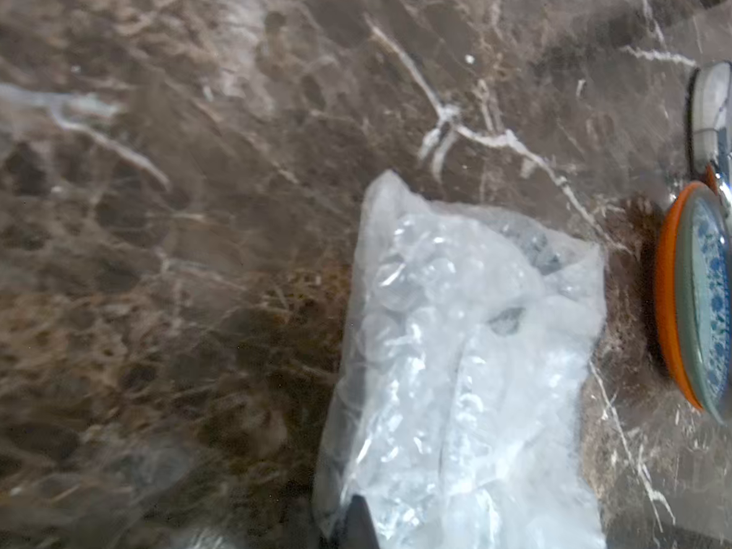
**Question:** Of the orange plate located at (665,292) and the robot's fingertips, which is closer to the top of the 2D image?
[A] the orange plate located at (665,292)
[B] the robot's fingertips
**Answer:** A

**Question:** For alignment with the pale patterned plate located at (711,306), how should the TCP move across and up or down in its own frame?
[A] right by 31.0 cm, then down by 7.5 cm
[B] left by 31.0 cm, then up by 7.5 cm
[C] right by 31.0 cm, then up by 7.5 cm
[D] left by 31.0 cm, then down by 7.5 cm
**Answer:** A

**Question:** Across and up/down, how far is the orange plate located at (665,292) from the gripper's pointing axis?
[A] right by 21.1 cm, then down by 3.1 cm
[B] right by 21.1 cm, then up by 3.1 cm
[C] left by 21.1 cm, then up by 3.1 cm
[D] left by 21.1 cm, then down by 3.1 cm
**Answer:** A

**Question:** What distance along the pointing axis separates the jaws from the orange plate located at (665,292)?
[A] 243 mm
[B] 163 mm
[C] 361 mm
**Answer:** B

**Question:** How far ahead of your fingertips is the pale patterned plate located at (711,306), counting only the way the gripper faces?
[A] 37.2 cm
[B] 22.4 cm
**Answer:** B

